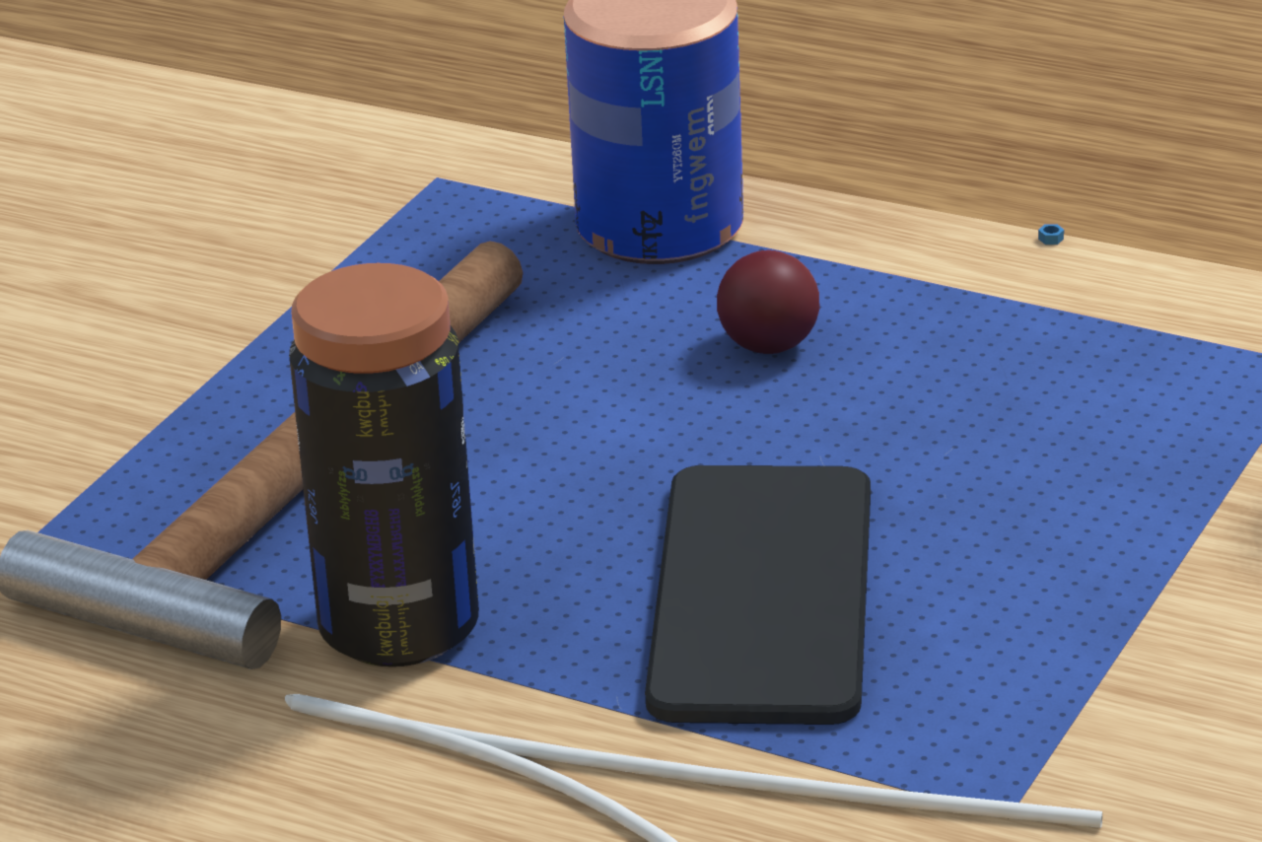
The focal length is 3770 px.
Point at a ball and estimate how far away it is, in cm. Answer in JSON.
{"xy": [768, 302], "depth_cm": 153.8}
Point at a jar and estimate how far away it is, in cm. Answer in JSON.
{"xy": [384, 463], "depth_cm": 133.4}
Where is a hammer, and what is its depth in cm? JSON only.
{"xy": [213, 529], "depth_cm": 143.1}
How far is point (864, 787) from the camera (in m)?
1.307
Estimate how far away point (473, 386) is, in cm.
155.3
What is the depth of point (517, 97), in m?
3.434
